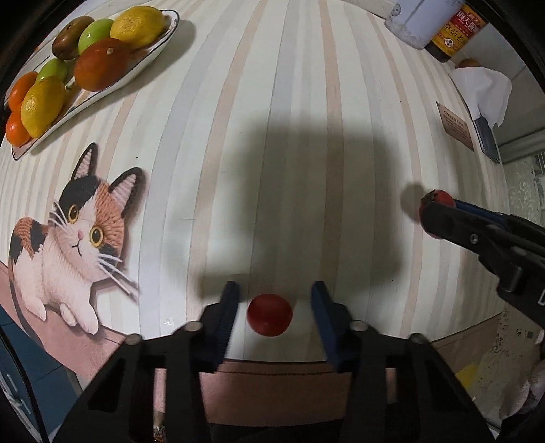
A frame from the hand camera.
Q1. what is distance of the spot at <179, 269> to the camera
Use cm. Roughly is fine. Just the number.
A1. 12

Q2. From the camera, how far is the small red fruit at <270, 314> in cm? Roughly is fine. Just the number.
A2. 11

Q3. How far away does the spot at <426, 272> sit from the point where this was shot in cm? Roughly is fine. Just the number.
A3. 14

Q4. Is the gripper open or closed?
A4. Open

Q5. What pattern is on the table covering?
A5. Stripes, plus a cat picture

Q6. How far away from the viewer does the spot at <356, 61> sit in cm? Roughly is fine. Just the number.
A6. 15

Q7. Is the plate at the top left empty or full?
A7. Full of fruit-like items

